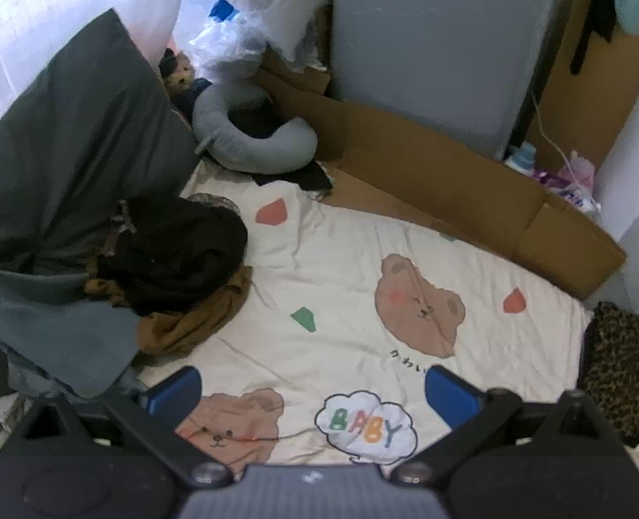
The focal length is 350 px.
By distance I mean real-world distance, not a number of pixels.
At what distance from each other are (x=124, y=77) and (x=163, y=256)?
0.377 metres

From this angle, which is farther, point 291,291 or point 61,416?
point 291,291

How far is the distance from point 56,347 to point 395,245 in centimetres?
69.3

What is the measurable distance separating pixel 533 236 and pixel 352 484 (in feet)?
2.606

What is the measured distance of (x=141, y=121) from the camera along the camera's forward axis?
60.6 cm

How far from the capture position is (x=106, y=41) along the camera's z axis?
19.32 inches

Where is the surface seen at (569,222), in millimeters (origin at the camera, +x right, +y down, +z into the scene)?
(516, -88, 583)

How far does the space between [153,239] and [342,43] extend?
0.595m

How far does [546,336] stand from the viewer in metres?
0.634

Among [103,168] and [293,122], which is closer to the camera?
[103,168]

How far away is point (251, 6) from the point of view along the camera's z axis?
0.615 m

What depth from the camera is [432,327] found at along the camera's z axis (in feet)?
2.130

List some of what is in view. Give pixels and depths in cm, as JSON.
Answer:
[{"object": "grey-blue cloth", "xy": [56, 328], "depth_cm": 44.3}, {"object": "cream bear-print blanket", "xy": [363, 284], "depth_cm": 70.0}, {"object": "black garment", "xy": [174, 251], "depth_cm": 55.5}, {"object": "small teddy bear", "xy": [180, 75], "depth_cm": 69.0}, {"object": "dark grey pillow", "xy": [60, 158], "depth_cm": 48.3}, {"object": "grey neck pillow", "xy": [249, 144], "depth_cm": 73.1}]

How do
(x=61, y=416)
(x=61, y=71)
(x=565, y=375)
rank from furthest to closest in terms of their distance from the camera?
(x=565, y=375)
(x=61, y=71)
(x=61, y=416)

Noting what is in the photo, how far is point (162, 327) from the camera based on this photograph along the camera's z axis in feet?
1.807

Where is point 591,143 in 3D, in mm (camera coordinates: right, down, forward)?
(751, -339, 709)

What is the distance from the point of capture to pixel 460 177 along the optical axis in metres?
0.734

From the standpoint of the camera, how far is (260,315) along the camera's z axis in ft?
2.125
